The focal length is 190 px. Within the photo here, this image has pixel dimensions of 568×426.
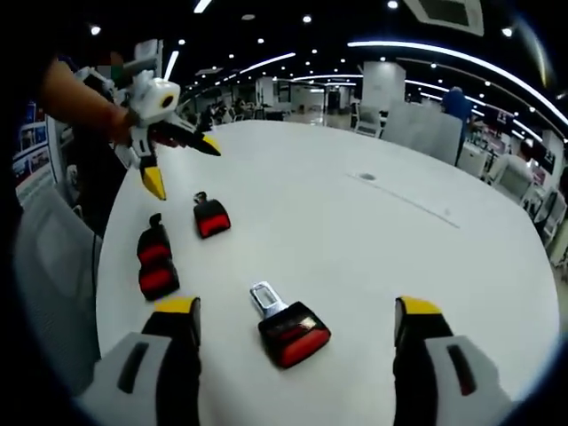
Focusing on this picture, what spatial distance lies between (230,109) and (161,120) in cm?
578.3

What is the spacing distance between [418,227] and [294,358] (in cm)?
28.3

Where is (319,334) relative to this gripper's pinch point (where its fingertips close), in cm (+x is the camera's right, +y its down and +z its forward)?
(1.9, 3.1, 0.2)

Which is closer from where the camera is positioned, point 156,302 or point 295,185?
point 156,302

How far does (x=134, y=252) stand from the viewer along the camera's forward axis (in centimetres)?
22.4

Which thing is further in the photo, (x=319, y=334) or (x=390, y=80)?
(x=390, y=80)

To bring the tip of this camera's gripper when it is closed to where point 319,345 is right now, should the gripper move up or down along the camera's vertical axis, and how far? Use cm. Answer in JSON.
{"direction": "down", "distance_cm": 4.2}

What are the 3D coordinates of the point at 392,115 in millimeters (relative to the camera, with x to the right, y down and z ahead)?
(592, -589, 848)

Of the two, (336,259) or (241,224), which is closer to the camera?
(336,259)

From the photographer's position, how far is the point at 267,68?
4.90m

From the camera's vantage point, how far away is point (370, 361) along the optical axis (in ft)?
0.39

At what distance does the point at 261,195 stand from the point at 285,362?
294 mm

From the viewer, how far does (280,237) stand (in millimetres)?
260

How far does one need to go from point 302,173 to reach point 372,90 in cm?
555.5

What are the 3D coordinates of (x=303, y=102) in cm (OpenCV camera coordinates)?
(44.1, -396.3, 557.7)

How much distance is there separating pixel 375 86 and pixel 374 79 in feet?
0.78

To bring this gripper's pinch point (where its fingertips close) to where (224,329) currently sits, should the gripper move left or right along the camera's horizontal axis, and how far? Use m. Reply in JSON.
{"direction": "left", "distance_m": 0.067}

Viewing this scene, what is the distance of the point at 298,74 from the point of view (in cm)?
510.7

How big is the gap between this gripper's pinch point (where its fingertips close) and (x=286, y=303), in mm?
57

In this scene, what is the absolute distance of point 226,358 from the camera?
125 millimetres

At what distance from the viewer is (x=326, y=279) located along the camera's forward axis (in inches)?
7.92

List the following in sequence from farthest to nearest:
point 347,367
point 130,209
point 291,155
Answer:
point 291,155 > point 130,209 > point 347,367

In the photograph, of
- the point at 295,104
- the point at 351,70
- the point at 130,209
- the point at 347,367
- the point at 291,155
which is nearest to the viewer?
the point at 347,367

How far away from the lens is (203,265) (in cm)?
21.5

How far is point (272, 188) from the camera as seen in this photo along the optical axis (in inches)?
15.03

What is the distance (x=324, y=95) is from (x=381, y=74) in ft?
7.19

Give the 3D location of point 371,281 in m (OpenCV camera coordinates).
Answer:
(0.094, 0.074, 0.193)
